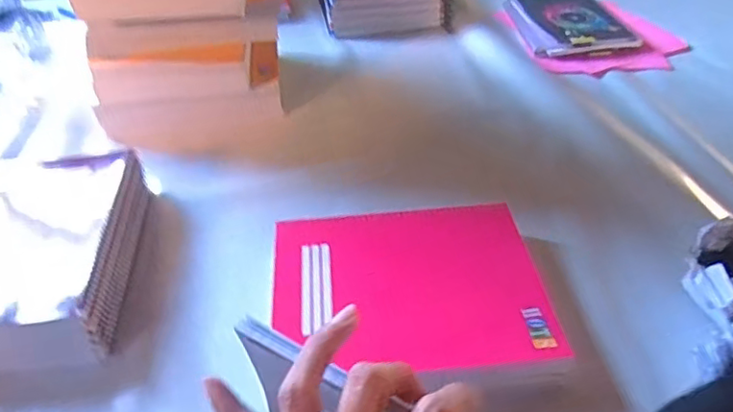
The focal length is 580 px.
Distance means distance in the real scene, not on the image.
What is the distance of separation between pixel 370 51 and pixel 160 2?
374 mm

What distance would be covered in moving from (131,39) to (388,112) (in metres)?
0.35

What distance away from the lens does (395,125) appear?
0.82 meters

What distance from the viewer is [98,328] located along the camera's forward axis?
0.52m

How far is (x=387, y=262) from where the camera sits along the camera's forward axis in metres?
0.58

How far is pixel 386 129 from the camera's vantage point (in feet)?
2.67

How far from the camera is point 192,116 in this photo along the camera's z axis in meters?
0.79

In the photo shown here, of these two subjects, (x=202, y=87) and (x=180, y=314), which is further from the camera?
(x=202, y=87)

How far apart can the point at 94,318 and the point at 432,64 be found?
64.5cm

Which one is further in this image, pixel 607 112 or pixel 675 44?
pixel 675 44

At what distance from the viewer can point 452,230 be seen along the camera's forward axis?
23.60 inches

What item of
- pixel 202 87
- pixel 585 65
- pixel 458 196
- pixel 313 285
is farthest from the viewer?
pixel 585 65

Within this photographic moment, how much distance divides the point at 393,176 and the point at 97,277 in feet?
1.22

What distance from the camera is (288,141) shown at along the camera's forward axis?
818 millimetres

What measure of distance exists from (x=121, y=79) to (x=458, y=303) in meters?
0.52

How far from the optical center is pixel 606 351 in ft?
1.73

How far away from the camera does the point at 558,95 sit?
0.83 m

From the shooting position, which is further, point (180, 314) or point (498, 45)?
point (498, 45)

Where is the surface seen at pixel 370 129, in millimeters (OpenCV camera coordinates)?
(5, -108, 815)

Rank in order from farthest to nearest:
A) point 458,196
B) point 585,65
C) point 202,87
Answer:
point 585,65, point 202,87, point 458,196

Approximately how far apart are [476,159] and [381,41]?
1.151 feet

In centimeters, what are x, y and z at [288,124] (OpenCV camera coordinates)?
(-10.9, -11.5, 81.4)

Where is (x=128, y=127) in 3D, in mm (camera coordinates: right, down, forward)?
(-318, -106, 779)
